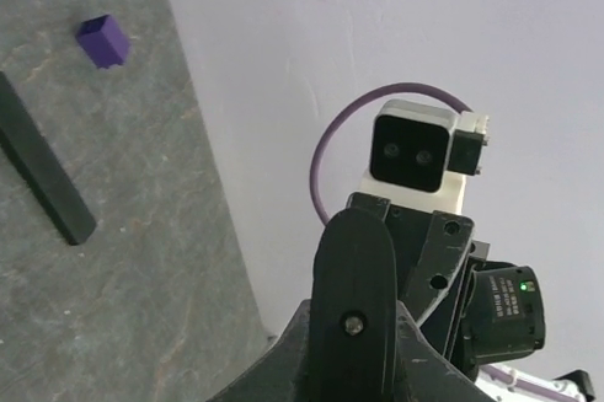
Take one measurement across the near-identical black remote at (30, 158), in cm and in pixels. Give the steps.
Real size ≈ 3.4 cm
Edge pixels: (16, 168), (49, 146)
Size in the image = √((49 - 16)² + (168 - 146)²) = 40 px
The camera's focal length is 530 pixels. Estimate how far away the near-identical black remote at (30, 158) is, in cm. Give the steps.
Distance from the camera = focal length · real size / size in the image = 530 · 3.4 / 40 = 45.0 cm
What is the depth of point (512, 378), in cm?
45.3
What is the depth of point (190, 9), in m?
0.789
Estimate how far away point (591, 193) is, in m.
0.790
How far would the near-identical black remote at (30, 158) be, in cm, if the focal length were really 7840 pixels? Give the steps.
Distance from the camera = focal length · real size / size in the image = 7840 · 3.4 / 40 = 666.4 cm
